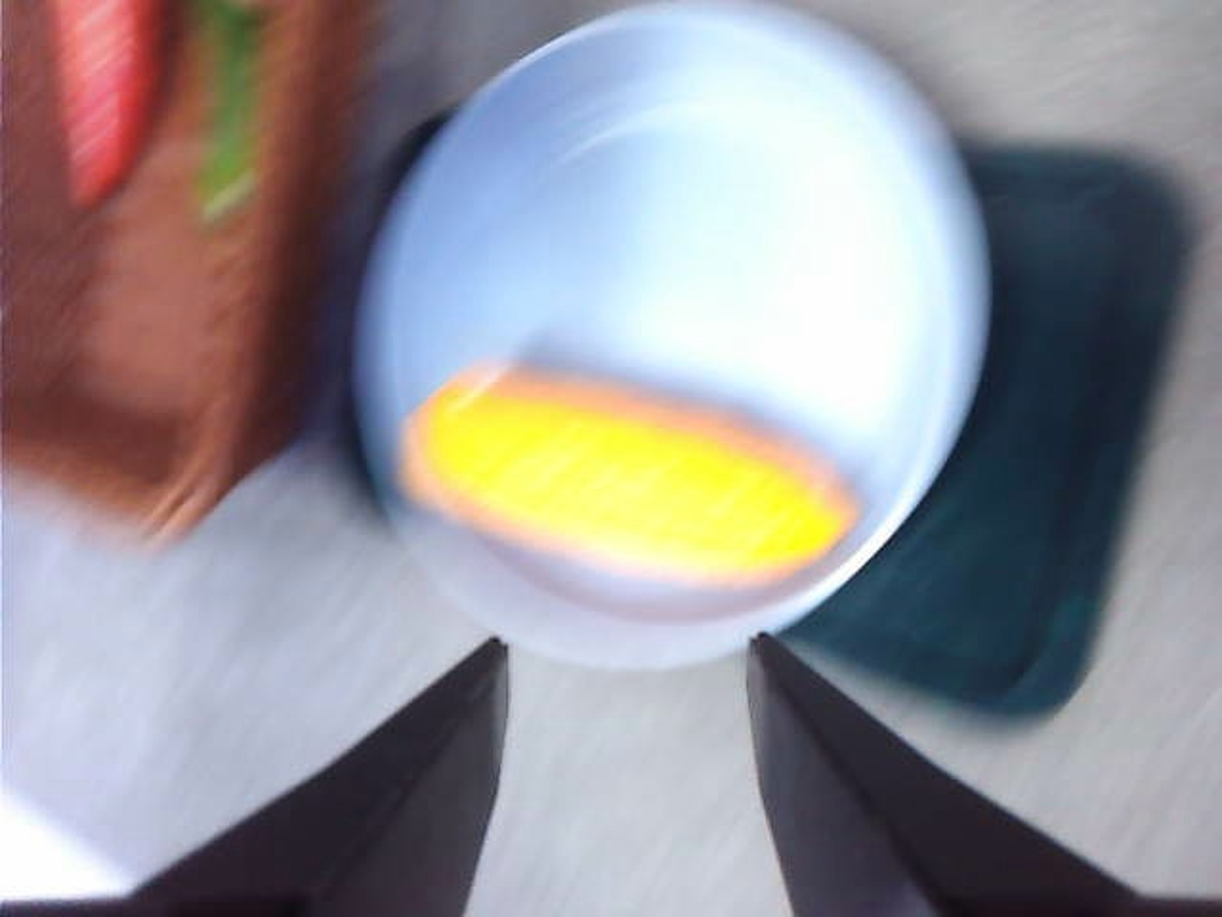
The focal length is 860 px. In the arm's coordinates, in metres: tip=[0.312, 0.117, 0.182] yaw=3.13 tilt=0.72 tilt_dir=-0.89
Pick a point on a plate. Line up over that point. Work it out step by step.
Plate: at (707, 230)
Going straight down, the gripper lands at: (875, 630)
Offset right in the picture ≈ -0.044 m
Offset up in the picture ≈ 0.125 m
Picture right, in the arm's axes = (cos(yaw), sin(yaw)) = (cos(3.13), sin(3.13)) = (-1.000, 0.012)
Picture up, in the arm's axes = (-sin(yaw), cos(yaw)) = (-0.012, -1.000)
Move = offset right * picture right + offset up * picture up = -0.044 * (-1.000, 0.012) + 0.125 * (-0.012, -1.000) = (0.042, -0.126) m
Goal = tip + move = (0.312, 0.117) + (0.042, -0.126) = (0.354, -0.009) m
Length of the move = sqrt(0.042^2 + (-0.126)^2) = 0.133 m
Already lined up (within 0.02 m)? 0.133 >= 0.02, so no
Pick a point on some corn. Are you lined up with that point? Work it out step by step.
Corn: at (631, 478)
Going straight down, the gripper lands at: (875, 630)
Offset right in the picture ≈ -0.055 m
Offset up in the picture ≈ 0.041 m
Picture right, in the arm's axes = (cos(yaw), sin(yaw)) = (cos(3.13), sin(3.13)) = (-1.000, 0.012)
Picture up, in the arm's axes = (-sin(yaw), cos(yaw)) = (-0.012, -1.000)
Move = offset right * picture right + offset up * picture up = -0.055 * (-1.000, 0.012) + 0.041 * (-0.012, -1.000) = (0.055, -0.042) m
Goal = tip + move = (0.312, 0.117) + (0.055, -0.042) = (0.367, 0.075) m
Length of the move = sqrt(0.055^2 + (-0.042)^2) = 0.069 m
Lined up (within 0.02 m)? 0.069 >= 0.02, so no
